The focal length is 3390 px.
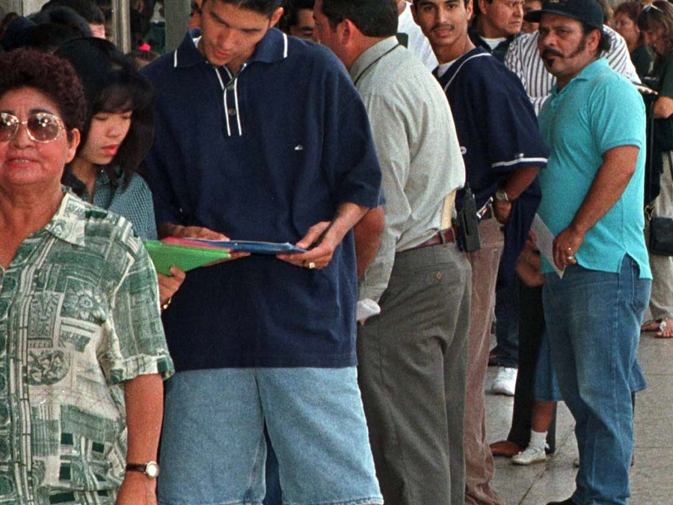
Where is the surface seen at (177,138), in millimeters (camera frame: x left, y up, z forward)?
(404, 289, 8619)

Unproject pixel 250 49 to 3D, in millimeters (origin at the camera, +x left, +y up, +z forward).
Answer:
(216, 513, 8555)

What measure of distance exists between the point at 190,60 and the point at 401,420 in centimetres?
168

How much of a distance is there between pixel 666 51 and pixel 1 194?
1467cm

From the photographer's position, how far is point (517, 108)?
11675mm

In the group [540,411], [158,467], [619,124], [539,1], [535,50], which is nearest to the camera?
[158,467]

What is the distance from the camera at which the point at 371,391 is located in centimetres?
997

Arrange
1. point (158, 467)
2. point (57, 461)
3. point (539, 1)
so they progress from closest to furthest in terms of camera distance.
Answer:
point (57, 461), point (158, 467), point (539, 1)

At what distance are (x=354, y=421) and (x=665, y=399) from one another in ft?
29.6

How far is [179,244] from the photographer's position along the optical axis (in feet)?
25.6

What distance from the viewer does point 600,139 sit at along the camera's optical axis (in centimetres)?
1233

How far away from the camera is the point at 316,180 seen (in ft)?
28.1

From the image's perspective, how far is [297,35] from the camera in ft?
45.8

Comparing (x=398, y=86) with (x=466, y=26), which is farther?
(x=466, y=26)

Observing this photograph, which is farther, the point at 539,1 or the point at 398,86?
the point at 539,1

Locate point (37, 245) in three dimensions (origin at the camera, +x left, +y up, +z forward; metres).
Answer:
(0.63, 0.02, 7.17)

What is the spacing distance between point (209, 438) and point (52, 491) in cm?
159

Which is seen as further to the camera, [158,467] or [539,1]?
[539,1]

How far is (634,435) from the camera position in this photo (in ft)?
52.1

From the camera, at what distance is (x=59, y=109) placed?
7.37m

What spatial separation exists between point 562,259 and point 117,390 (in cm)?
530

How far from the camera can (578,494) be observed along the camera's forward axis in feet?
41.4

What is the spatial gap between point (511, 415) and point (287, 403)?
839cm
